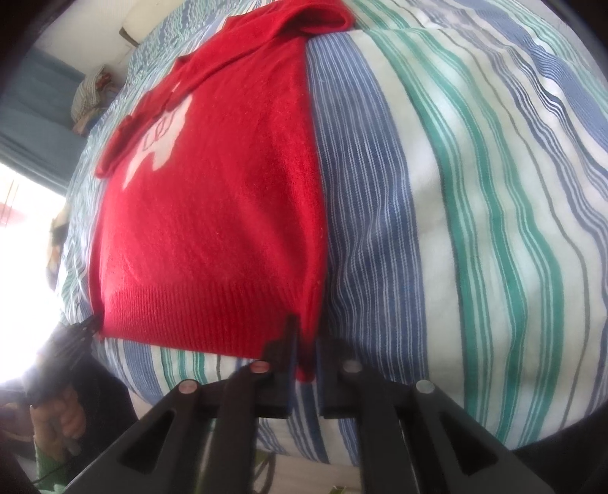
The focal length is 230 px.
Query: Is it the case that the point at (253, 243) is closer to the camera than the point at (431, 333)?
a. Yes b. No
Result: b.
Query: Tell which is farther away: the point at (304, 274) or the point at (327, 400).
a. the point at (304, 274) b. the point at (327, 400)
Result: a.
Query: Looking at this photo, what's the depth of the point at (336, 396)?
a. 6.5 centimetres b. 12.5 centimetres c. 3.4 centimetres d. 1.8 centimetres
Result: a.
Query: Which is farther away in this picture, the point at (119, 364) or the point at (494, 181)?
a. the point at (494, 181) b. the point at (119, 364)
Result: b.
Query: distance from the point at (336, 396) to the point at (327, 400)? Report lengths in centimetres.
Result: 0.3 centimetres.
